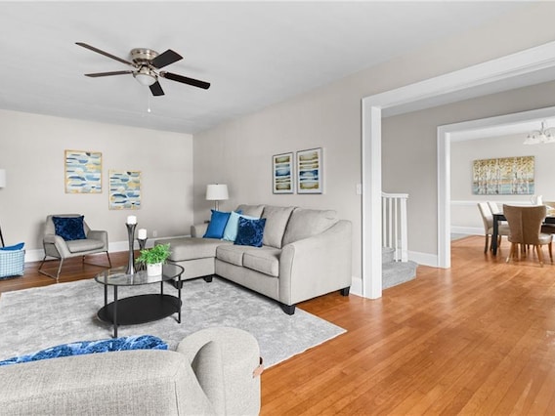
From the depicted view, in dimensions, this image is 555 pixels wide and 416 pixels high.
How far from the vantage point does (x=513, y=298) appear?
335cm

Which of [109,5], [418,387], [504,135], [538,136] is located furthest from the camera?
[504,135]

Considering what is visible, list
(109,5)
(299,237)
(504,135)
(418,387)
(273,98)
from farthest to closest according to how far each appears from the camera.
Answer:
(504,135) → (273,98) → (299,237) → (109,5) → (418,387)

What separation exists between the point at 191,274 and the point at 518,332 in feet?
10.4

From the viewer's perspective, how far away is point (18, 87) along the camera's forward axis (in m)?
3.74

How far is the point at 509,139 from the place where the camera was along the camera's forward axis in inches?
307

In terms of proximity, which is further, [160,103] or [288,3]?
[160,103]

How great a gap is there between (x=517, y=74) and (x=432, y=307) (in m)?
2.12

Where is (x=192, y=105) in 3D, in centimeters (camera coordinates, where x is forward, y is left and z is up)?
(470, 133, 158)

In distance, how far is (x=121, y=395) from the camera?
55cm

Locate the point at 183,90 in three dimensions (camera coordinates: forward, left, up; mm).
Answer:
(4028, 1257, 1565)

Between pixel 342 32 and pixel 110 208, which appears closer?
pixel 342 32

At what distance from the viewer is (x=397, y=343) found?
2331 millimetres

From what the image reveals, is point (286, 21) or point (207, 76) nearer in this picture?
point (286, 21)

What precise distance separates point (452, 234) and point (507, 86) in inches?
205

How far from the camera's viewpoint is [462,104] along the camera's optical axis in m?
4.49

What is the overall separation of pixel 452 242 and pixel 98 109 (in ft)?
24.9

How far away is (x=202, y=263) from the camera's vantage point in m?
3.73

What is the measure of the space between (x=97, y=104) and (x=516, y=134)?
9.04 meters

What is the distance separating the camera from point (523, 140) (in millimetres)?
7499

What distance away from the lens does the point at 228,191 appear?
5.61 meters

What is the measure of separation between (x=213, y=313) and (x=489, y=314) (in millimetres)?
2534

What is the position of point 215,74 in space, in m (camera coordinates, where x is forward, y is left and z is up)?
(3.49, 0.71, 1.53)
